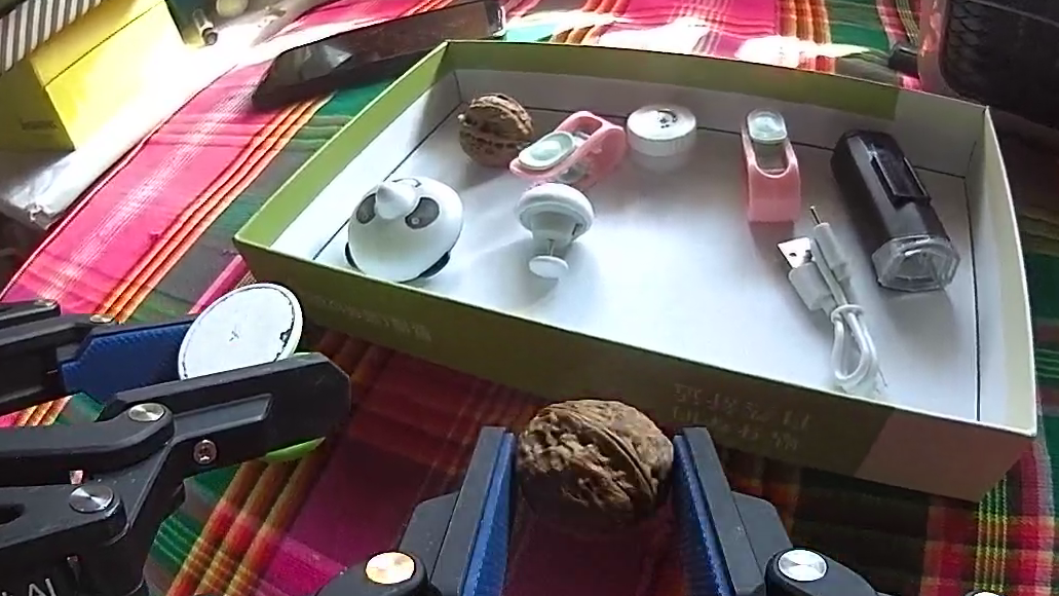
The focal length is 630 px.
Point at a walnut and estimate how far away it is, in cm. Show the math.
Location: (595, 464)
Edge pixels: (515, 467), (671, 467)
Size in pixels = 671 - 515 = 156 px
Actual size ~ 2.8 cm
Depth = focal length * actual size / size in pixels = 630 * 2.8 / 156 = 11.3 cm
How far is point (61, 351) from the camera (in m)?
0.112
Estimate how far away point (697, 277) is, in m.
0.204
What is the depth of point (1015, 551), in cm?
12.7
